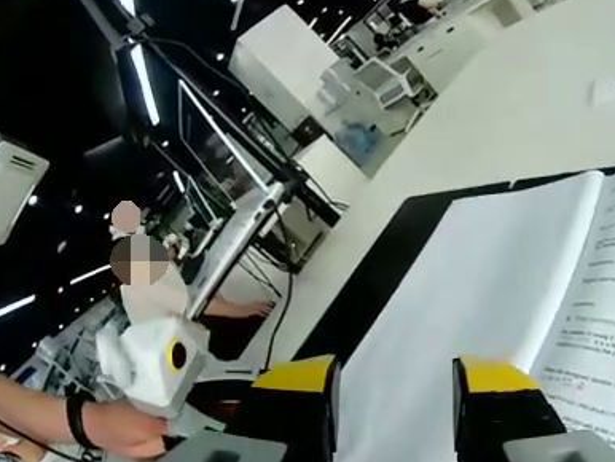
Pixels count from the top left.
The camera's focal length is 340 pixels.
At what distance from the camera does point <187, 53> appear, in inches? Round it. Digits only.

20

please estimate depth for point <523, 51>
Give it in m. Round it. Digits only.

0.49

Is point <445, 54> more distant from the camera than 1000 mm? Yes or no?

Yes.

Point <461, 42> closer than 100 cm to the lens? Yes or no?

No.

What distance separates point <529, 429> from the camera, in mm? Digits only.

57

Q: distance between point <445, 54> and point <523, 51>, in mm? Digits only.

2140

